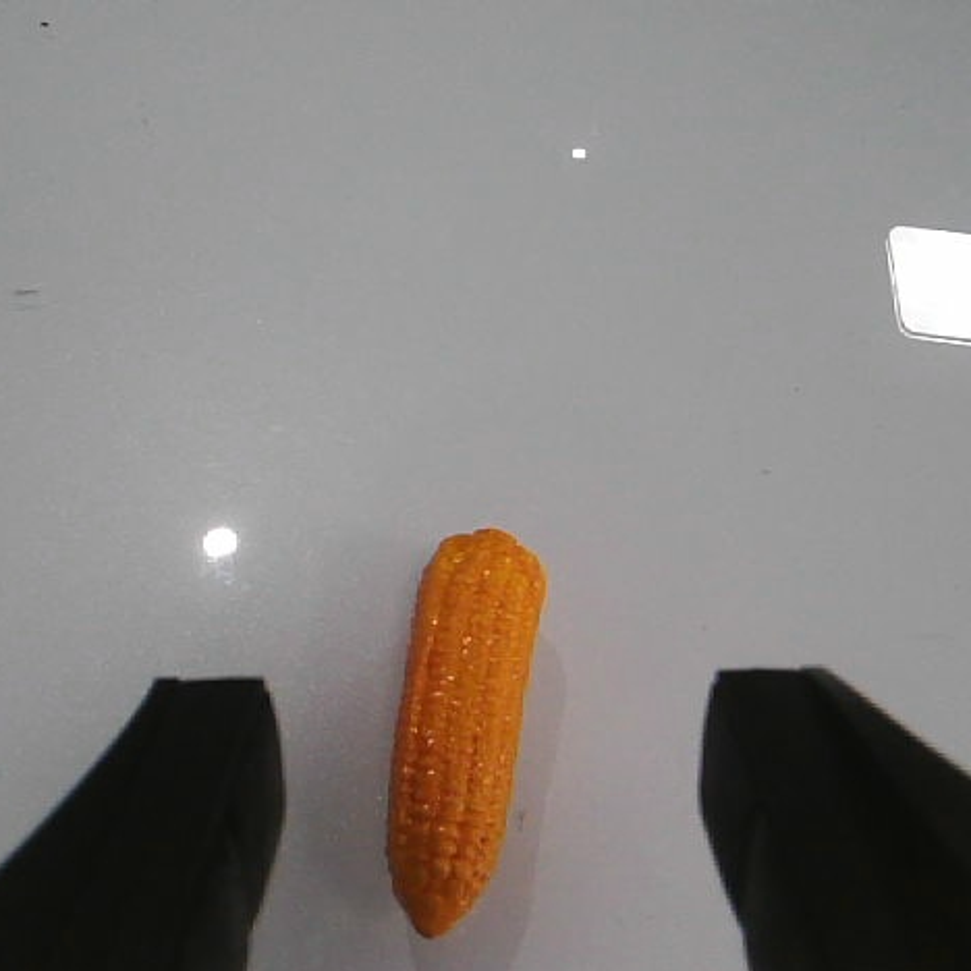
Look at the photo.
Operator: How wide do my fingers need to spread to hold the corn at pixel (467,727), in meters? Just the number.
Robot: 0.04
Operator: How long is the corn at pixel (467,727) physically, in meters? Just the number.
Robot: 0.14
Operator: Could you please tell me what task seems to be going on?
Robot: Apparently picking up the corn.
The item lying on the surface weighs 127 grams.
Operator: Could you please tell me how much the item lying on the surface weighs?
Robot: It weighs 127 grams.
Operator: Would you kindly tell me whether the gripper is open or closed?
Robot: The gripper is open.
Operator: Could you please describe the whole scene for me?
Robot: An orange-yellow ear of corn lies on a smooth, shiny grey surface, between two dark gripper fingers at the bottom of the view. A bright white shape with rounded corners is partly visible at the right edge, and a few small bright reflections show on the surface.
